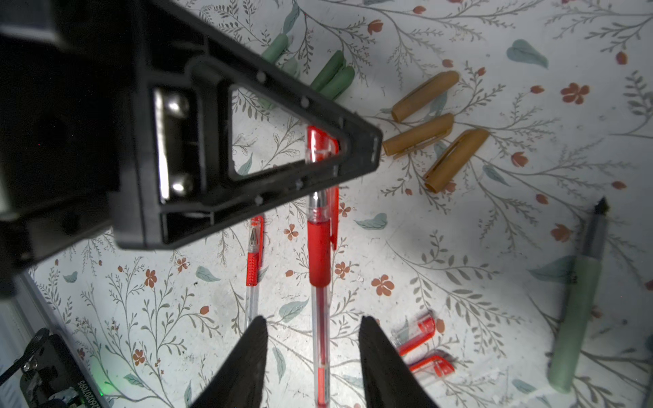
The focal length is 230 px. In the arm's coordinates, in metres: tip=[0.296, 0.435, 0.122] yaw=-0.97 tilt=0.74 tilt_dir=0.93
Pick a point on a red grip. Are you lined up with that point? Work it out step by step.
Red grip: at (252, 257)
Where the gripper would land, going straight down: (353, 293)
Gap right in the image ≈ -0.094 m
Gap up in the image ≈ 0.028 m
Image right, in the arm's axes = (cos(yaw), sin(yaw)) = (cos(-0.97), sin(-0.97)) = (0.565, -0.825)
Image up, in the arm's axes = (-sin(yaw), cos(yaw)) = (0.825, 0.565)
Move = gap right * image right + gap up * image up = -0.094 * (0.565, -0.825) + 0.028 * (0.825, 0.565) = (-0.030, 0.093) m
Goal = tip + move = (0.296, 0.435) + (-0.030, 0.093) = (0.266, 0.528) m
Length of the move = sqrt((-0.030)^2 + 0.093^2) = 0.098 m
Lined up (within 0.02 m)? 0.098 >= 0.02, so no
